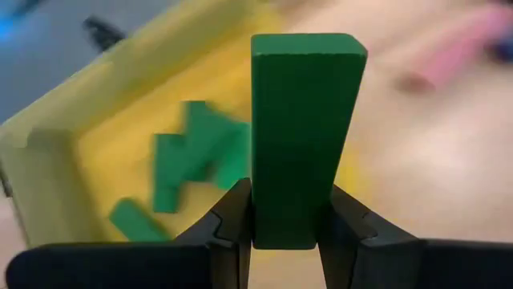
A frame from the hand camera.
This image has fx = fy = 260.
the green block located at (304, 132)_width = 24 millimetres.
